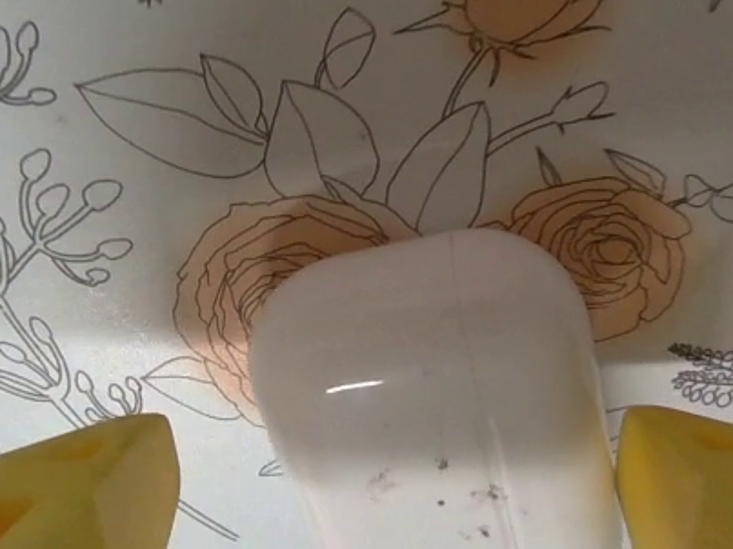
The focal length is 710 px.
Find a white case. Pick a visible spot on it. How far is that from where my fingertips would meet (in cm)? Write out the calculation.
Where the fingertips would meet: at (398, 444), depth ≈ 9.3 cm
White case: at (439, 413), depth ≈ 8.7 cm
Ahead = object depth - fingertip depth = 8.7 - 9.3 = -0.6 cm
Right of the fingertips ≈ 0.5 cm
Down from the fingertips ≈ -0.6 cm
Straight-line distance = sqrt(ahead^2 + right^2 + down^2) = sqrt((-0.6)^2 + 0.5^2 + (-0.6)^2) = 1.0 cm
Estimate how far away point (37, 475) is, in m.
0.073
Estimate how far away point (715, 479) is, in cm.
7.0
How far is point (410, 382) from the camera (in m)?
0.085
